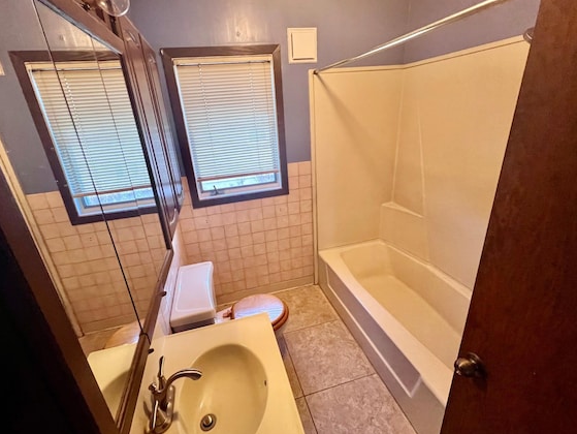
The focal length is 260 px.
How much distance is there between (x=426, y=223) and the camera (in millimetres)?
2090

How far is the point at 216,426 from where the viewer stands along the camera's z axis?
0.87 meters

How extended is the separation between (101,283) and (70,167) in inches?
10.8

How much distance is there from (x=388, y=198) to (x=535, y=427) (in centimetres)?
199

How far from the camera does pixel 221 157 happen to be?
1988mm

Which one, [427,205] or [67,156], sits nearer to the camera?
[67,156]

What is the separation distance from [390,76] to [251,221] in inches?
63.5

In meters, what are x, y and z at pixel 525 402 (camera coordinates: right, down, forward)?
(0.53, 0.41, 0.59)

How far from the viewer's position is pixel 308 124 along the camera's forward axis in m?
2.05

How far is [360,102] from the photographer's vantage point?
206 cm

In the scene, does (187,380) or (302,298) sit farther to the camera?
(302,298)

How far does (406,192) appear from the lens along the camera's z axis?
2264 mm

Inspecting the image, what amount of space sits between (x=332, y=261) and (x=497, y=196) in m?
1.71

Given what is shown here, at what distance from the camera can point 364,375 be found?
169 cm

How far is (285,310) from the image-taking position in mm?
1716

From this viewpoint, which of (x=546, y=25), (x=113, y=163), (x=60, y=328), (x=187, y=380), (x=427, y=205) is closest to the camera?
(x=60, y=328)

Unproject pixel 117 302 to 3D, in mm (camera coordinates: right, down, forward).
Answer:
(-454, 224, 665)

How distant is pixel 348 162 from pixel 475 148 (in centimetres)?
87

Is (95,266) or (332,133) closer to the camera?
(95,266)

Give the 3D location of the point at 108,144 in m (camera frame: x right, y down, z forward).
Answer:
(-0.55, -0.22, 0.76)

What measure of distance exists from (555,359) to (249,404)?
2.78 ft

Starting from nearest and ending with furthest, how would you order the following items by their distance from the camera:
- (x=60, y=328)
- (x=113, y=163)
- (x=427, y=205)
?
1. (x=60, y=328)
2. (x=113, y=163)
3. (x=427, y=205)

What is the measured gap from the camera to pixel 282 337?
198 cm
